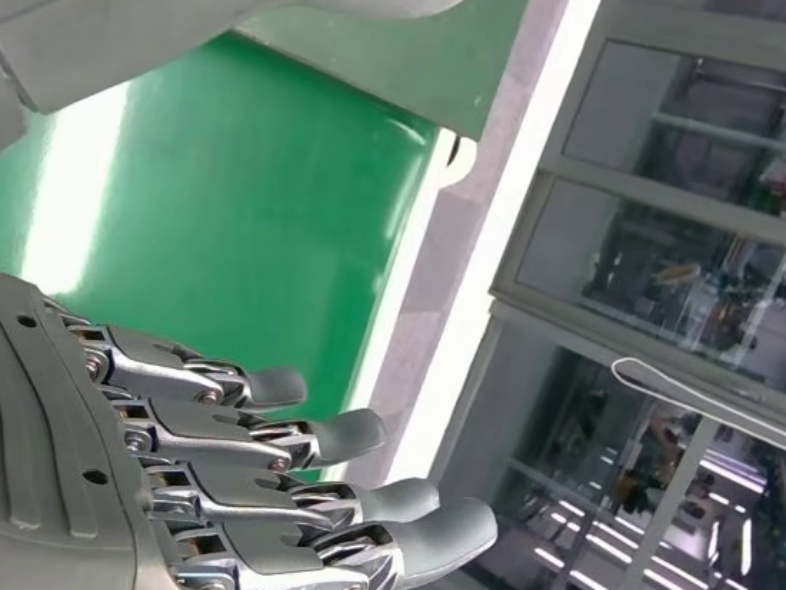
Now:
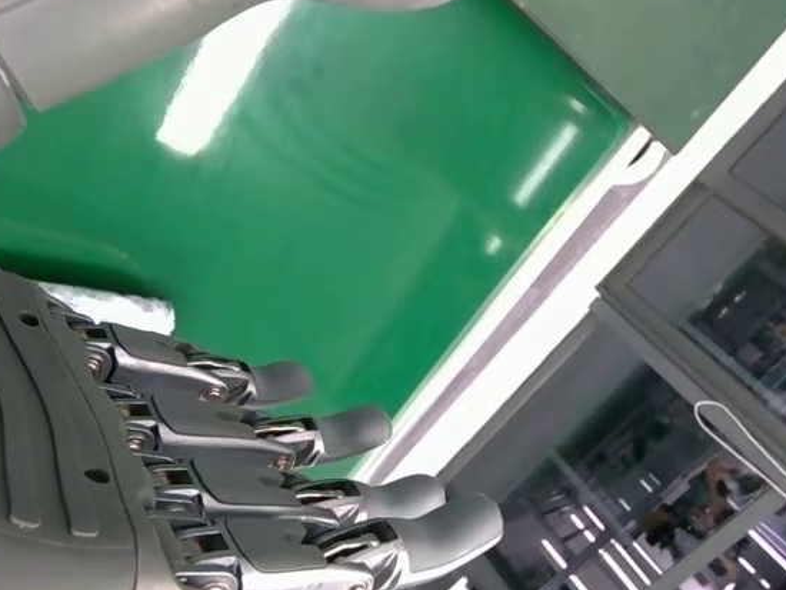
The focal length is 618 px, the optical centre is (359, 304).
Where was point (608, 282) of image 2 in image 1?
[497, 283]
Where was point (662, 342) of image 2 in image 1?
[568, 322]
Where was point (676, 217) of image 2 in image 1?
[538, 208]
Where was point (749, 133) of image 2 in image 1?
[570, 117]
